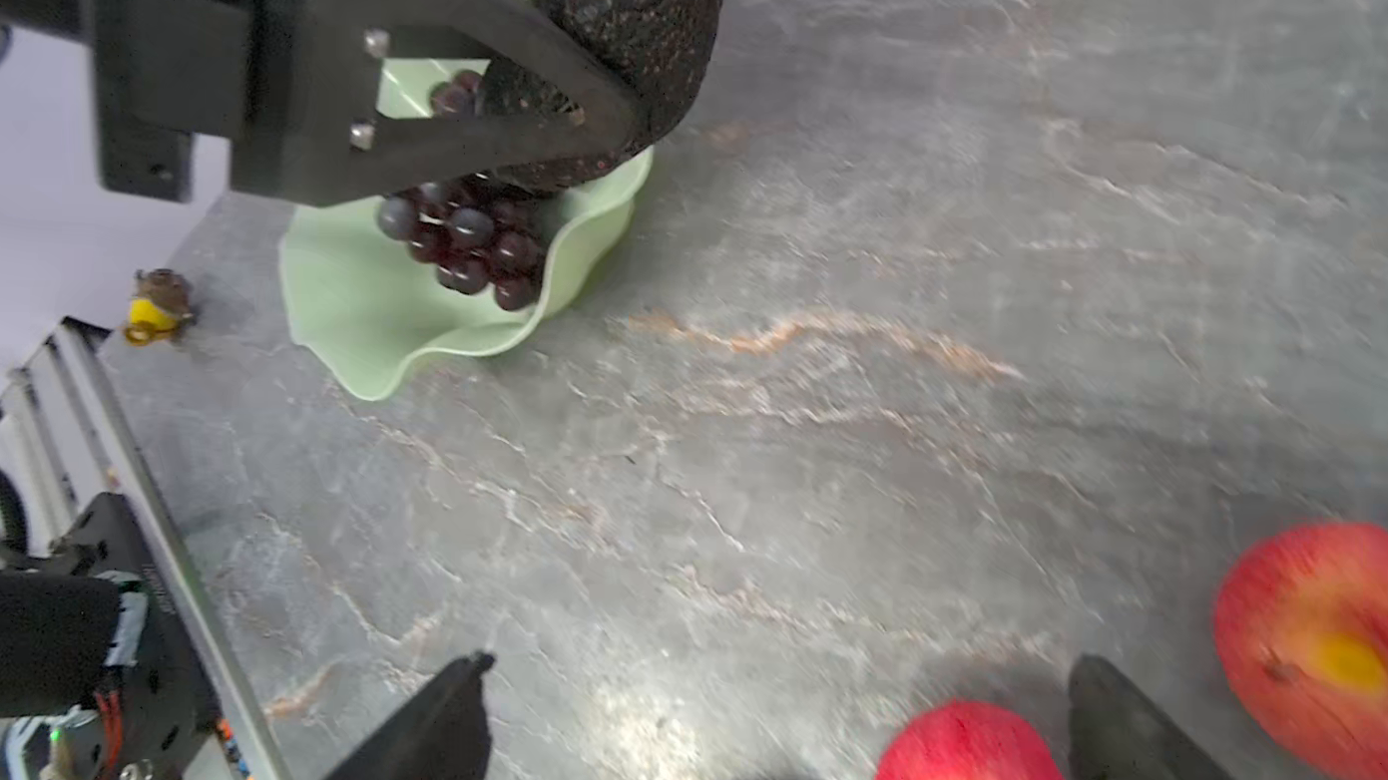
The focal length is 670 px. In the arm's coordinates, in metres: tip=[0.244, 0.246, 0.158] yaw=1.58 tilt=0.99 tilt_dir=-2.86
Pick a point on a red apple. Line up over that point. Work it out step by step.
Red apple: pixel (1373, 666)
Going straight down, the gripper lands at: (940, 686)
Offset right in the image: about 0.101 m
Offset up in the image: about 0.004 m
Image right, in the arm's axes = (cos(yaw), sin(yaw)) = (cos(1.58), sin(1.58)) = (-0.009, 1.000)
Image up, in the arm's axes = (-sin(yaw), cos(yaw)) = (-1.000, -0.009)
Move = offset right * image right + offset up * image up = 0.101 * (-0.009, 1.000) + 0.004 * (-1.000, -0.009) = (-0.005, 0.101) m
New position = tip + move = (0.244, 0.246) + (-0.005, 0.101) = (0.239, 0.347) m
Length of the move = sqrt((-0.005)^2 + 0.101^2) = 0.101 m
Lined up to begin with (within 0.02 m)? 0.101 >= 0.02, so no
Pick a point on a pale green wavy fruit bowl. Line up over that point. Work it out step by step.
Pale green wavy fruit bowl: pixel (375, 317)
Going straight down, the gripper lands at: (940, 686)
Offset right in the image: about -0.258 m
Offset up in the image: about 0.156 m
Image right, in the arm's axes = (cos(yaw), sin(yaw)) = (cos(1.58), sin(1.58)) = (-0.009, 1.000)
Image up, in the arm's axes = (-sin(yaw), cos(yaw)) = (-1.000, -0.009)
Move = offset right * image right + offset up * image up = -0.258 * (-0.009, 1.000) + 0.156 * (-1.000, -0.009) = (-0.154, -0.259) m
New position = tip + move = (0.244, 0.246) + (-0.154, -0.259) = (0.090, -0.013) m
Length of the move = sqrt((-0.154)^2 + (-0.259)^2) = 0.301 m
Lined up to begin with (within 0.02 m)? 0.301 >= 0.02, so no
